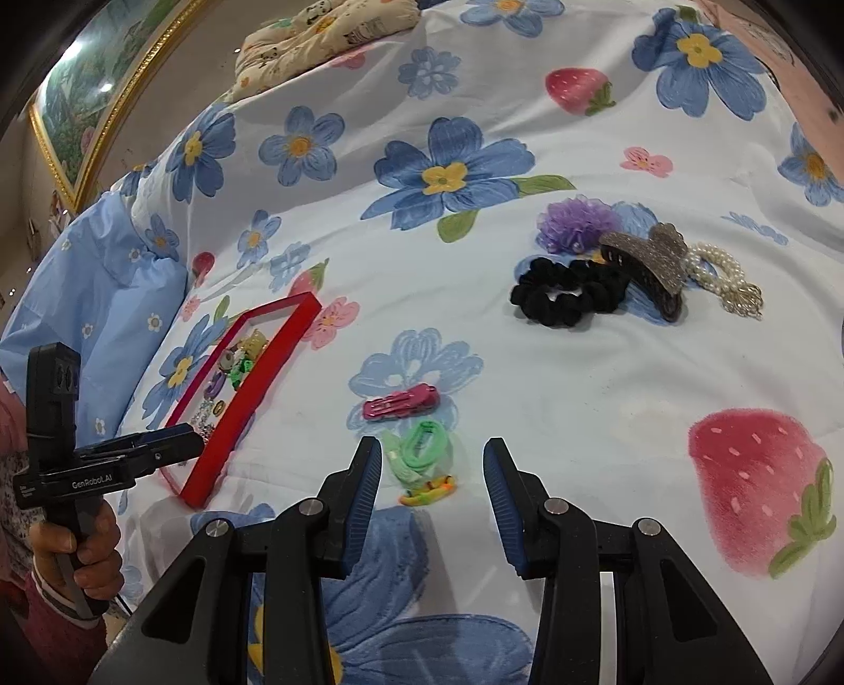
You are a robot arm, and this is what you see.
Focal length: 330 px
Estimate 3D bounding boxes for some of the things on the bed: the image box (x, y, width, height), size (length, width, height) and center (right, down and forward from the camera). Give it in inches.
1. black scrunchie: [510, 257, 120, 70]; [3.4, 1.9, 1.0]; [4.2, -1.4, 8.5] in

